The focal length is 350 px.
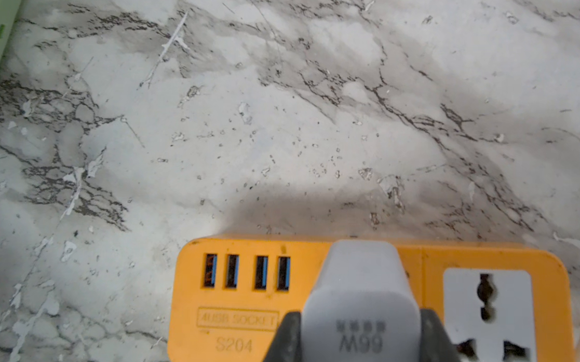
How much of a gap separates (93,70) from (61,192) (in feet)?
0.212

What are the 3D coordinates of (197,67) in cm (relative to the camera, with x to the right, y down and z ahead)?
(-5.0, -6.0, 20.1)

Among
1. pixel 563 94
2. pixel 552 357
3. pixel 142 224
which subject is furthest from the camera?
pixel 142 224

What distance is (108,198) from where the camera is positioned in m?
0.206

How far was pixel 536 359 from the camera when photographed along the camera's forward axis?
0.381ft

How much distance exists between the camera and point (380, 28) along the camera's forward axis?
178mm

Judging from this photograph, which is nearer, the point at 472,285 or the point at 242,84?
the point at 472,285

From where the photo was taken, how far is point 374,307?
3.15 inches

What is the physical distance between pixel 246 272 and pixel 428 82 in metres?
0.122

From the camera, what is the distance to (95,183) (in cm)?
20.8

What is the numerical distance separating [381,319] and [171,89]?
16.9 centimetres

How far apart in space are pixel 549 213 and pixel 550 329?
59 mm

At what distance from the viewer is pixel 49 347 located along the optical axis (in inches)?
8.10

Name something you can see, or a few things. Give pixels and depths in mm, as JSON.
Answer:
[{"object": "unbraced power strip", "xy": [239, 311], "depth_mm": 143}, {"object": "charger", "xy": [359, 296], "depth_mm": 81}]

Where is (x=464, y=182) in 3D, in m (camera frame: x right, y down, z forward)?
(0.087, 0.001, 0.162)

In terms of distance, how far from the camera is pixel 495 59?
0.162m

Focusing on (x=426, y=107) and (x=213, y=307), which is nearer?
(x=213, y=307)

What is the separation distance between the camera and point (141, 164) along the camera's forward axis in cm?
20.3
